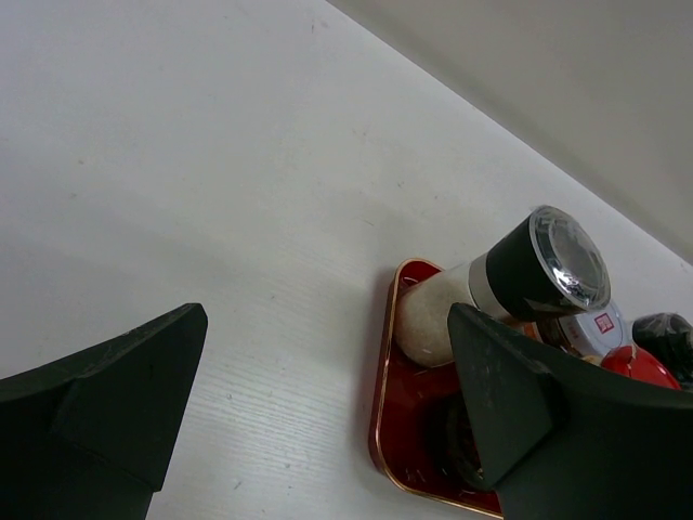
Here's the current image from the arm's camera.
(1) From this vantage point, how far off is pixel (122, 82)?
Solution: 0.288 meters
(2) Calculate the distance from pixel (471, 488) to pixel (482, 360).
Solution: 0.208 meters
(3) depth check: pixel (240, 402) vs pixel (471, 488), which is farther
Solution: pixel (471, 488)
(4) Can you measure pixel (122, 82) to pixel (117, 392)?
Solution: 0.268 meters
